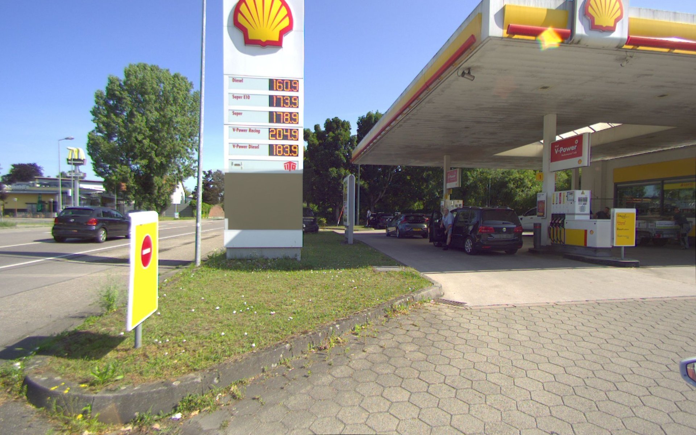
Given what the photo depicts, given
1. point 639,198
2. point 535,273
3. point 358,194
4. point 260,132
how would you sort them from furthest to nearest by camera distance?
point 358,194
point 639,198
point 260,132
point 535,273

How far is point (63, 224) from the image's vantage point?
1297cm

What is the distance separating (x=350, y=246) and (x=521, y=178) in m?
27.0

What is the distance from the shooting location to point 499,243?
39.6 ft

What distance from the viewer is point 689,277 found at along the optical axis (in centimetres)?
723

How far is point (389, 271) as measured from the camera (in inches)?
275

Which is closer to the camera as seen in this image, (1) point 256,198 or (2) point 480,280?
(2) point 480,280

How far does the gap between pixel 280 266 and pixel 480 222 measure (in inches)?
276

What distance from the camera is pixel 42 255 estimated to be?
914 centimetres

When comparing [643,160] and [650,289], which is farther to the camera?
[643,160]

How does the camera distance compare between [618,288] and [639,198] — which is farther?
[639,198]

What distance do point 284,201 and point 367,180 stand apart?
34.0m

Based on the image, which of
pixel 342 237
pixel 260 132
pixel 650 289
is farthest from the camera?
pixel 342 237

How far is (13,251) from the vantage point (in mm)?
9640

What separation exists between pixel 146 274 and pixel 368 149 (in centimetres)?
1638

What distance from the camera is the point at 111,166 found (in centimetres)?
5875

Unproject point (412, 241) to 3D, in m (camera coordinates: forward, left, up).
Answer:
(14.38, -2.50, -0.83)

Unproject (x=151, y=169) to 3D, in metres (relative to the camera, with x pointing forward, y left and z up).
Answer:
(61.54, 34.40, 8.38)

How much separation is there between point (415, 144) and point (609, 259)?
1211cm

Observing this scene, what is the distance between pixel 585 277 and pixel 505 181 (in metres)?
28.8

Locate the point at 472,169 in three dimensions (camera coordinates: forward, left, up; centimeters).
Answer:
(3769, -1291, 509)

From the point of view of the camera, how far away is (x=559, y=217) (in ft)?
38.9

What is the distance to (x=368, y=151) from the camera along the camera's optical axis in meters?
22.3
